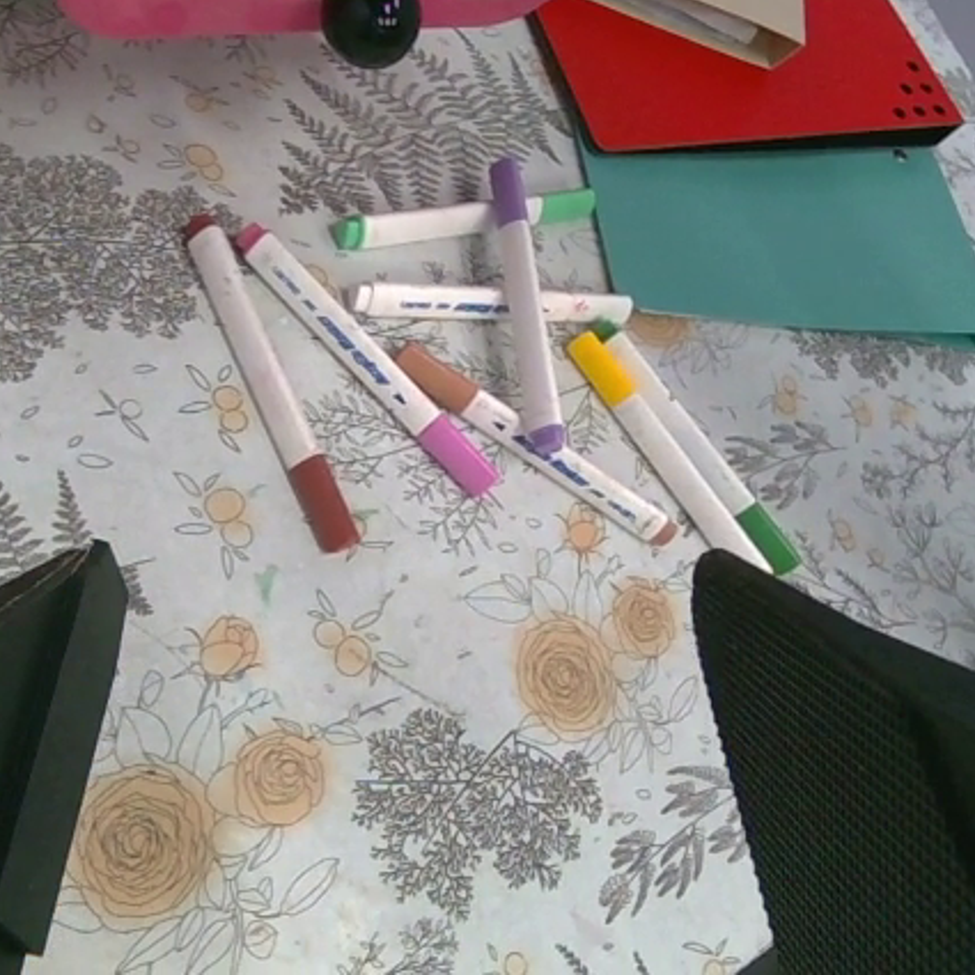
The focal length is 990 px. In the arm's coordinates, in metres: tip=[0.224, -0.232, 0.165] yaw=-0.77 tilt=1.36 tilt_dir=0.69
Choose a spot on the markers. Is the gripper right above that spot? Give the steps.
Markers: at (361, 361)
Where the gripper would land: (171, 725)
Offset right in the picture ≈ 0.050 m
Offset up in the picture ≈ 0.124 m
Picture right, in the arm's axes = (cos(yaw), sin(yaw)) = (cos(-0.77), sin(-0.77)) = (0.718, -0.696)
Picture up, in the arm's axes = (-sin(yaw), cos(yaw)) = (0.696, 0.718)
Move = offset right × picture right + offset up × picture up = 0.050 × (0.718, -0.696) + 0.124 × (0.696, 0.718) = (0.122, 0.054) m
New position = tip + move = (0.224, -0.232) + (0.122, 0.054) = (0.346, -0.178) m
Distance to move = √(0.122² + 0.054²) = 0.133 m
Lined up (within 0.02 m)? 0.133 ≥ 0.02, so no
